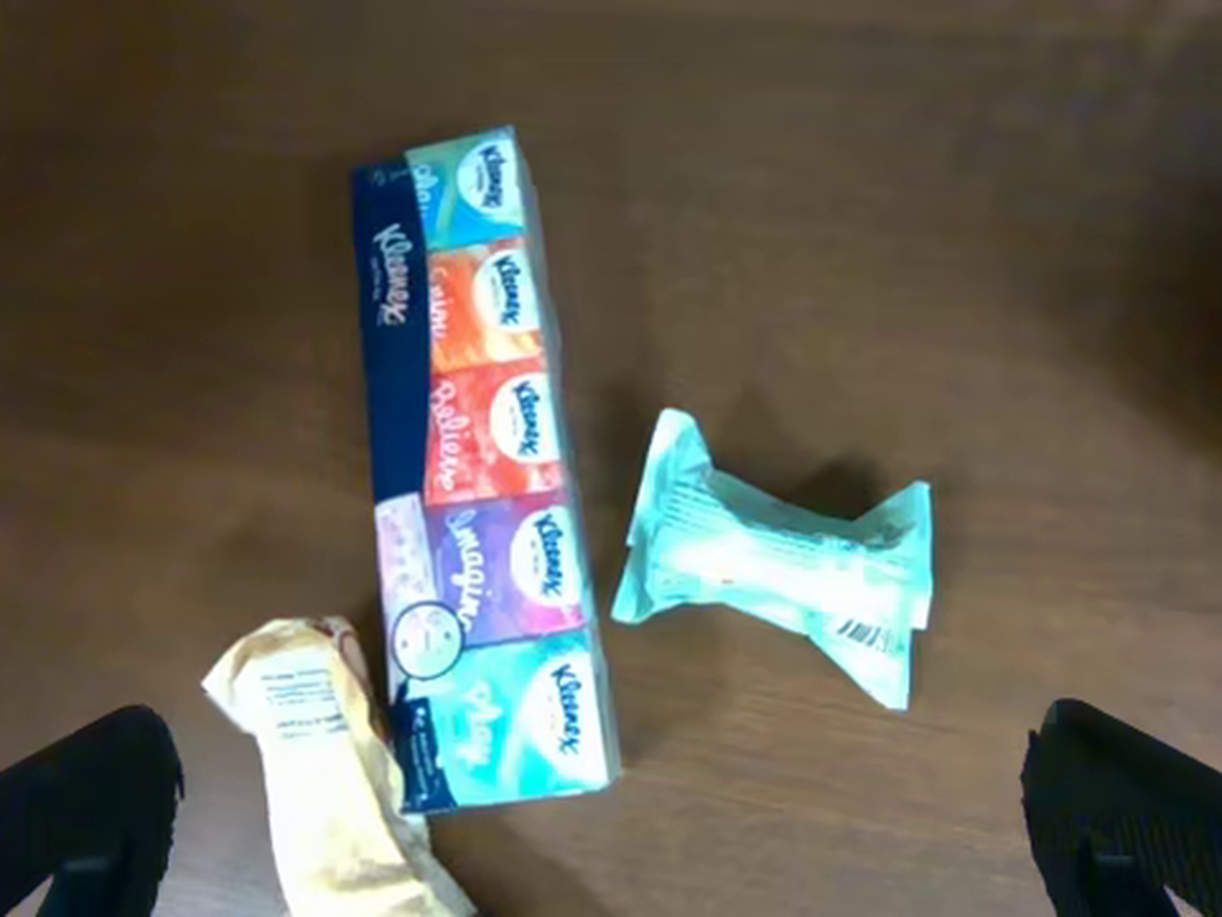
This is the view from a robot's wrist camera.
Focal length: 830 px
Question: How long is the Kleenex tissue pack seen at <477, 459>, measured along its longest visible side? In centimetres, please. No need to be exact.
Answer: It comes to about 26 centimetres.

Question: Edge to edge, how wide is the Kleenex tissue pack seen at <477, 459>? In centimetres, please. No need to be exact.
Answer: Approximately 7 centimetres.

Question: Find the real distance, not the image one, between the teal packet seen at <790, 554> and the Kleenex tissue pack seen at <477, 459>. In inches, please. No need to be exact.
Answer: Around 5 inches.

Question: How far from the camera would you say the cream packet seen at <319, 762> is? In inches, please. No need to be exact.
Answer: It's 11 inches away.

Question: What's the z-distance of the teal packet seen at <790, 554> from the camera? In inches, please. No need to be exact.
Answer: About 12 inches.

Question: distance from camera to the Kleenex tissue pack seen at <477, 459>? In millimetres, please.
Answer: I'd say 312 millimetres.

